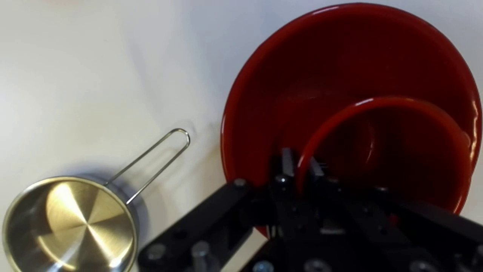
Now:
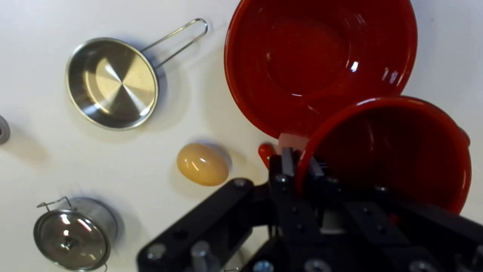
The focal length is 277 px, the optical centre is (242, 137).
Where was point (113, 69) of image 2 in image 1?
[73, 210]
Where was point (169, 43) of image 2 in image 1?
[144, 162]
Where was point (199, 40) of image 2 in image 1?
[182, 153]
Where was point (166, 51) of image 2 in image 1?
[141, 173]
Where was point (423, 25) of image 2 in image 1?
hidden
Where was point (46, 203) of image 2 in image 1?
out of view
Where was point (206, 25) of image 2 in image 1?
[187, 133]
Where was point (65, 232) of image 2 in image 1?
out of view
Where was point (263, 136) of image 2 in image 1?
hidden
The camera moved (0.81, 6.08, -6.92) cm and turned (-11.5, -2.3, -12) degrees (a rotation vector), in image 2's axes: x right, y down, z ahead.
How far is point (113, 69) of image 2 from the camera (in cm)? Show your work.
Match in image 1: (73, 210)
Lens distortion: small
Corrected for the turn = (73, 210) rotated by (11.5, 2.3, 12) degrees = (86, 119)
Parallax in y = 119 - 69 = 50 px
Pixels from centre = 119 - 137 = -18 px
Depth = (focal length * move down - pixels from centre * move ahead) / parallax = (277 * 6.08 - (-18) * (-6.92)) / 50 = (1684.16 - 124.56) / 50 = 1559.6 / 50 = 31.2 cm
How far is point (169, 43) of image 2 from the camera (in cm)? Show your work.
Match in image 1: (144, 162)
Lens distortion: small
Corrected for the turn = (144, 162) rotated by (11.5, 2.3, 12) degrees = (158, 87)
Parallax in y = 87 - 43 = 44 px
Pixels from centre = 87 - 137 = -50 px
Depth = (focal length * move down - pixels from centre * move ahead) / parallax = (277 * 6.08 - (-50) * (-6.92)) / 44 = (1684.16 - 346) / 44 = 1338.16 / 44 = 30.4 cm
